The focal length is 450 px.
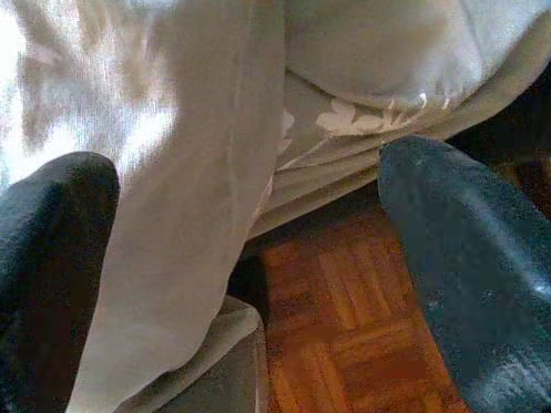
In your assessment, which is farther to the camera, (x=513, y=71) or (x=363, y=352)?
(x=363, y=352)

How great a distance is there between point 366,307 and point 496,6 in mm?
571

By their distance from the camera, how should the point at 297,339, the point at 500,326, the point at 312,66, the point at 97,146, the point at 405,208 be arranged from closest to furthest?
the point at 500,326, the point at 405,208, the point at 97,146, the point at 312,66, the point at 297,339

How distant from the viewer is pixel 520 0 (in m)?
0.250

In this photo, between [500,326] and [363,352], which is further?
[363,352]

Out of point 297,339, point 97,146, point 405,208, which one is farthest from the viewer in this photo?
point 297,339

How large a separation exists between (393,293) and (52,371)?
73.1 centimetres

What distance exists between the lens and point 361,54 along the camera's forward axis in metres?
0.243

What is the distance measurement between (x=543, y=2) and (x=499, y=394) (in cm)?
25.9

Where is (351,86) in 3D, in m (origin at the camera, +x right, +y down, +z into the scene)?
(0.041, -0.064, 0.242)

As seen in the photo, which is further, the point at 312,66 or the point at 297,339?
the point at 297,339

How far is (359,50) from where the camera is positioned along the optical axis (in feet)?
0.795

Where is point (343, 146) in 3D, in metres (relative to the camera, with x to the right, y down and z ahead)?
(0.037, -0.033, 0.251)

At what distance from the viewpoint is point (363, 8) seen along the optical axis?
0.241 meters

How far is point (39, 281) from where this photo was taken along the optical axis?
0.059m

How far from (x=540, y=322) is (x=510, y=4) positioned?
24.7cm

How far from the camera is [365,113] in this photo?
0.246 m

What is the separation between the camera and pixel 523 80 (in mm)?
268

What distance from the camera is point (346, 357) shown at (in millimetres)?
747

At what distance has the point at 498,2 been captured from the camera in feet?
0.818

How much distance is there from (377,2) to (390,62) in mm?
32

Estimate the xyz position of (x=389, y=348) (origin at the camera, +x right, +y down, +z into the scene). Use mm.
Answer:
(189, 236, 749)
